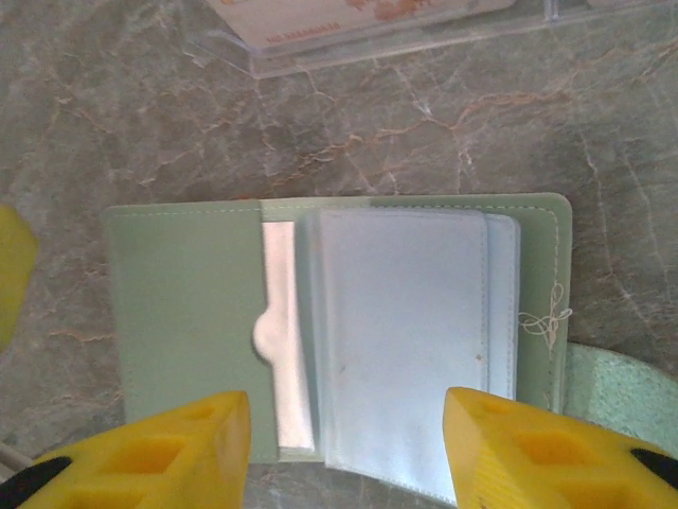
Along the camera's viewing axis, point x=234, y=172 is 6 inches out.
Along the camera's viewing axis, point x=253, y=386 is 7 inches out.
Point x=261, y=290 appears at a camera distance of 6 inches.
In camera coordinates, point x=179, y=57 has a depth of 7 inches.
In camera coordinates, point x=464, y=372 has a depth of 5 inches.
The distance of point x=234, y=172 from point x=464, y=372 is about 4 inches.
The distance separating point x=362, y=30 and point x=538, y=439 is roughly 5 inches.
